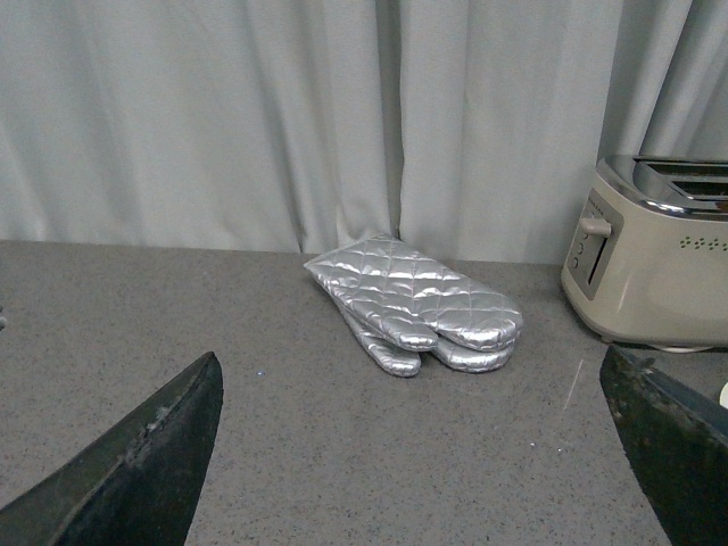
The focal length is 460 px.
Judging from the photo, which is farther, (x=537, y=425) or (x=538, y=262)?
(x=538, y=262)

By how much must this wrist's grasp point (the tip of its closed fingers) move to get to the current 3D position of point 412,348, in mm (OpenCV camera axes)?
(40, 53, 373)

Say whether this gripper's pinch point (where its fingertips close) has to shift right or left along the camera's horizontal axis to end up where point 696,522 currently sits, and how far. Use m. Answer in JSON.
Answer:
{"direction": "right", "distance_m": 0.045}

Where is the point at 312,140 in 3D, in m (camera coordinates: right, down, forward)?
(-0.071, -0.191, 0.622)

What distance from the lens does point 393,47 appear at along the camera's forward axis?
0.559m

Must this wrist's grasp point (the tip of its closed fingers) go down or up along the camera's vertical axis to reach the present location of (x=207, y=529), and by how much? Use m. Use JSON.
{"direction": "down", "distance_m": 0.173}

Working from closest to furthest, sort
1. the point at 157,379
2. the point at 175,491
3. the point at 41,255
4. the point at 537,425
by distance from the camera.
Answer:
1. the point at 175,491
2. the point at 537,425
3. the point at 157,379
4. the point at 41,255

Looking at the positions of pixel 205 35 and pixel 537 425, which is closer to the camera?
pixel 537 425

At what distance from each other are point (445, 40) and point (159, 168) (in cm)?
42.3

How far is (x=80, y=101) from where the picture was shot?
59.9 centimetres

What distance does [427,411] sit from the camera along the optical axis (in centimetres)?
45.3

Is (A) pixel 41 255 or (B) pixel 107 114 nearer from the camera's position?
(B) pixel 107 114

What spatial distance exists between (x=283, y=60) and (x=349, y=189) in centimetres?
18.3

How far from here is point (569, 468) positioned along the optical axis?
40.0cm

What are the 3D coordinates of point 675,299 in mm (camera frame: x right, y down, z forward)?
(337, 22, 487)

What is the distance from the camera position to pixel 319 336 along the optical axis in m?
0.550

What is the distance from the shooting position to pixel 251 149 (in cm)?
62.5

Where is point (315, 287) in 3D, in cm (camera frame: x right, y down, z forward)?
(-6.7, 1.1, 64.0)

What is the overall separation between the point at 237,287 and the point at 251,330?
103mm

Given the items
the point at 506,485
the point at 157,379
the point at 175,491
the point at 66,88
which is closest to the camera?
the point at 175,491

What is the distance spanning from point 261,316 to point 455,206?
312 millimetres

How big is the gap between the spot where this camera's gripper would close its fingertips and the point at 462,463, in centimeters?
34.2

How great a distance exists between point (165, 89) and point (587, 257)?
572mm

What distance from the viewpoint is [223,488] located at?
374 millimetres

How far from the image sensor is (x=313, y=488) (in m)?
0.377

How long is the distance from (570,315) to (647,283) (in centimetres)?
12.6

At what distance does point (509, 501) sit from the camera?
0.372 m
